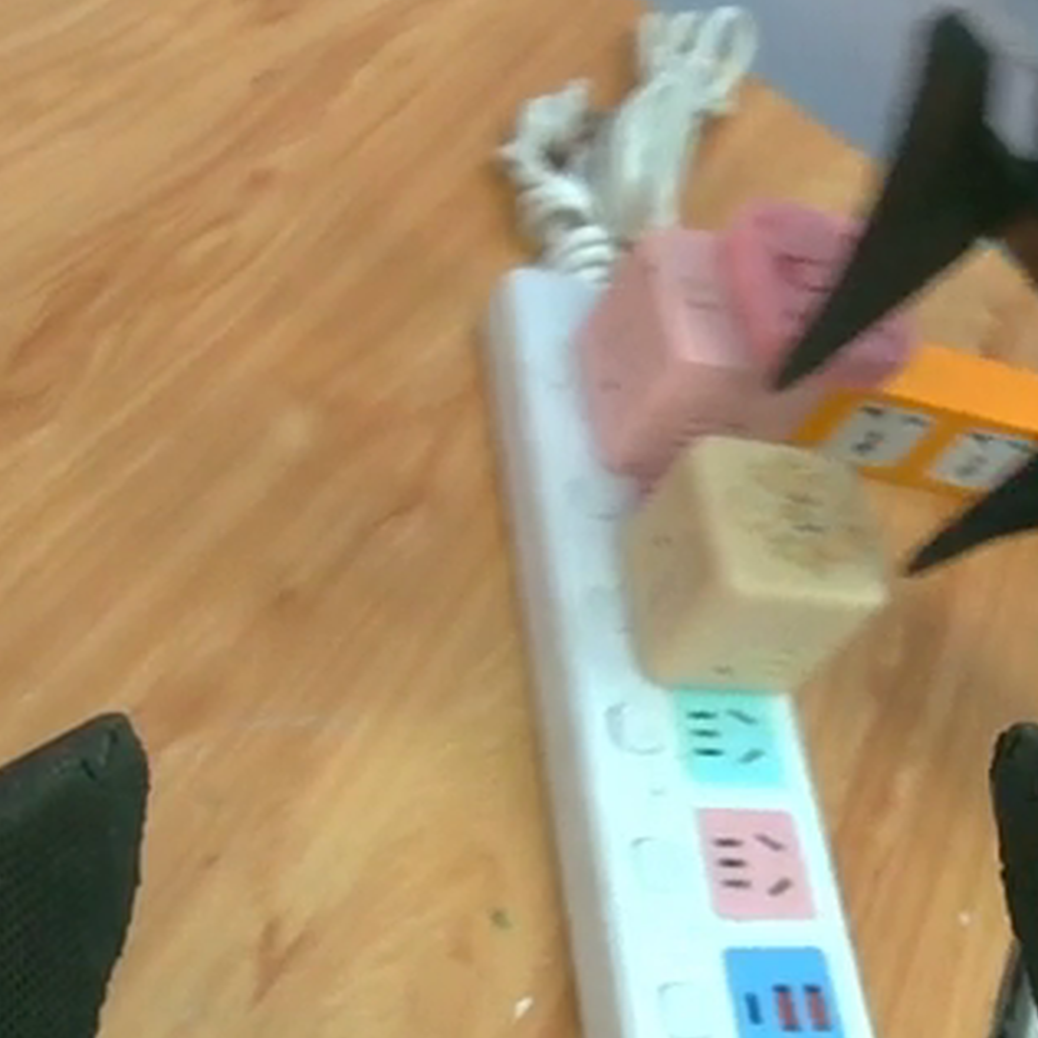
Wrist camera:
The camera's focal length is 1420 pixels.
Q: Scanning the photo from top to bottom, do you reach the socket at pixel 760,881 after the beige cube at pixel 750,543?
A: Yes.
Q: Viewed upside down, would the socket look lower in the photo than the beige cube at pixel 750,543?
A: No.
